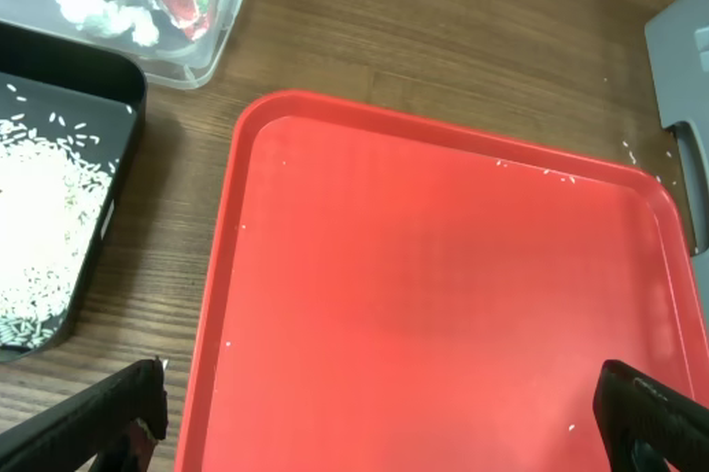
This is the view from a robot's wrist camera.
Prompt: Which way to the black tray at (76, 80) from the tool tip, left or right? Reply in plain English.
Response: In this image, the black tray at (76, 80) sits on the gripper's left.

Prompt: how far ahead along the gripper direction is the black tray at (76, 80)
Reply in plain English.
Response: Ignoring sideways offset, the black tray at (76, 80) is ahead of the fingertips along the gripper's pointing direction by 22.8 centimetres.

